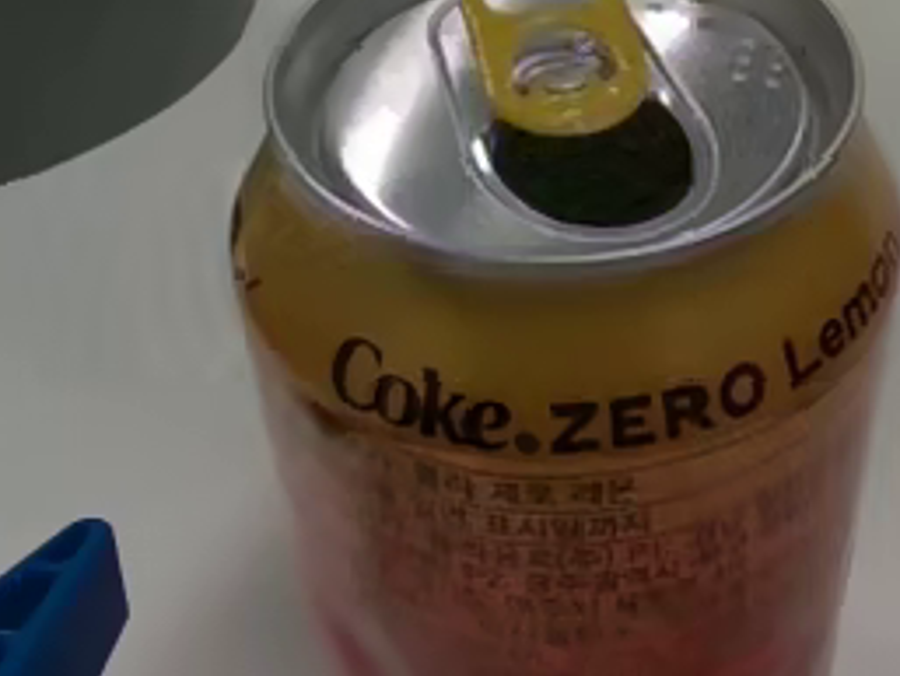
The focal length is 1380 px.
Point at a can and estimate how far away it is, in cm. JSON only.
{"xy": [565, 341], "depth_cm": 11.2}
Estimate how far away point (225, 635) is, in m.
0.224
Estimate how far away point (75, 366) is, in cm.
26.9
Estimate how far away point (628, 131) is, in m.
0.124
